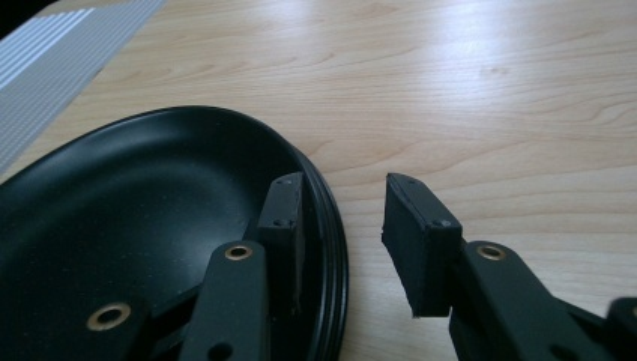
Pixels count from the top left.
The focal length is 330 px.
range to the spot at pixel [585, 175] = 154 millimeters.
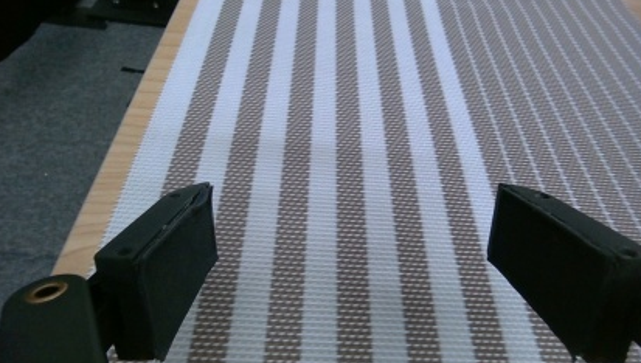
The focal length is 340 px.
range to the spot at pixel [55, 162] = 866 millimeters.
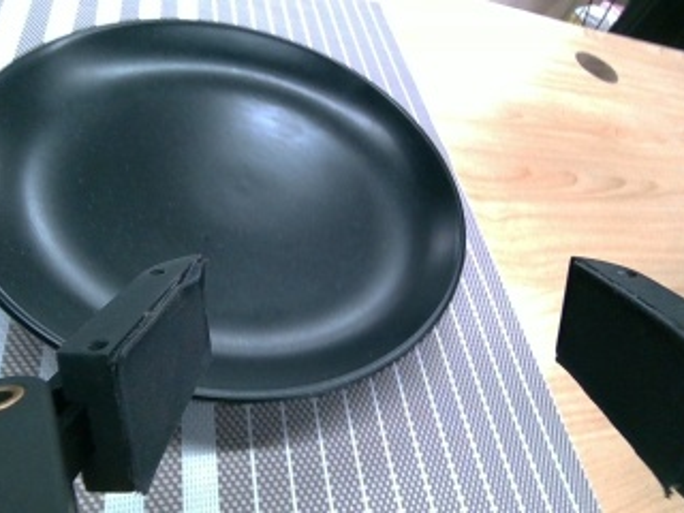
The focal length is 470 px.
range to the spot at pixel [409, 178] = 248 millimeters.
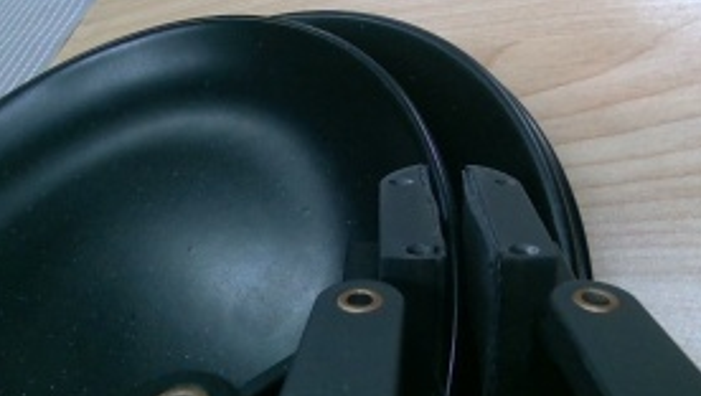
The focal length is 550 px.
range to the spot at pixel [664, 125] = 145 millimeters.
